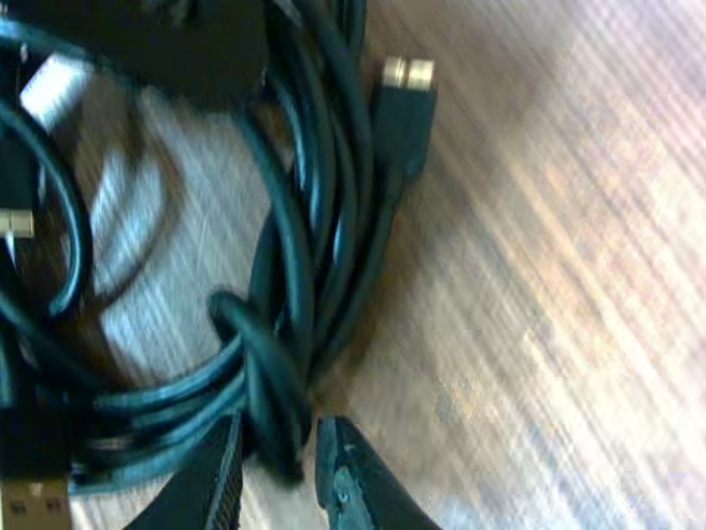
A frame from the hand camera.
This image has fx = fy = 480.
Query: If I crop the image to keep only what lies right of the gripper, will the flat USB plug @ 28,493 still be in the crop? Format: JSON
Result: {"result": "no"}
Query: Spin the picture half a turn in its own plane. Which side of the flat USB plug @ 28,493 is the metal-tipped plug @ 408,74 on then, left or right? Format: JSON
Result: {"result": "left"}
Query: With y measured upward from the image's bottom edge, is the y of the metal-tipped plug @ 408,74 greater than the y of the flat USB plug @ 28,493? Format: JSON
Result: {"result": "yes"}
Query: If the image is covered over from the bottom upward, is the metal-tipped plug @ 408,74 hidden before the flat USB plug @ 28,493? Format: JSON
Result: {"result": "no"}
